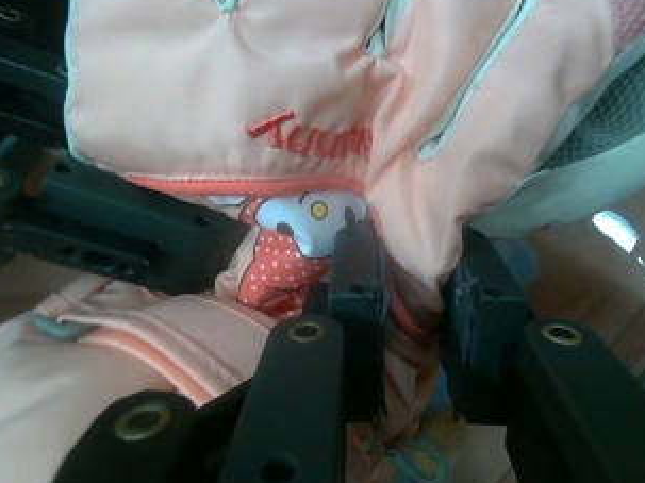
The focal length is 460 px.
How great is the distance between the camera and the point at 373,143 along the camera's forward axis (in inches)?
3.38

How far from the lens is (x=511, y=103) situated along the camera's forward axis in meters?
0.072

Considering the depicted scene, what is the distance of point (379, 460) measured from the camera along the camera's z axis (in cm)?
8.8

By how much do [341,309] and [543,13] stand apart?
5.7cm

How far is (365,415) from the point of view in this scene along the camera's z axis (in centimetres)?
7.7

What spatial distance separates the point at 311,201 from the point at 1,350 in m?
0.062

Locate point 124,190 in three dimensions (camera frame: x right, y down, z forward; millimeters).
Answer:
(-39, -10, 95)

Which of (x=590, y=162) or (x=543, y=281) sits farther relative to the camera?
(x=543, y=281)

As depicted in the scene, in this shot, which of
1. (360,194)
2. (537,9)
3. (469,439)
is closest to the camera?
(537,9)

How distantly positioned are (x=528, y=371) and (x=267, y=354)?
0.036 m

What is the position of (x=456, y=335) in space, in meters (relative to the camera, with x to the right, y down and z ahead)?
(0.024, 0.017, 0.080)

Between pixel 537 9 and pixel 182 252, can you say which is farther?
pixel 182 252

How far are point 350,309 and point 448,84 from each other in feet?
0.134

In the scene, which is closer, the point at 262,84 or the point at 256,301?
the point at 262,84

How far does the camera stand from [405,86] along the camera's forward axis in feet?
0.260

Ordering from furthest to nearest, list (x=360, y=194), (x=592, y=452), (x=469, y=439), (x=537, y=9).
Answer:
1. (x=469, y=439)
2. (x=360, y=194)
3. (x=537, y=9)
4. (x=592, y=452)

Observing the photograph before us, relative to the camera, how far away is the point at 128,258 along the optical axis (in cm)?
9.9

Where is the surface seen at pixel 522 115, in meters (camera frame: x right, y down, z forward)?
(0.033, -0.020, 0.072)

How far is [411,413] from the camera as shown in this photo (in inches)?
3.53

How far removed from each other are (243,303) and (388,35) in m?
0.065

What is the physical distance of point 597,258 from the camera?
0.154 m

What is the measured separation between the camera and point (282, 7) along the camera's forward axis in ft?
0.275
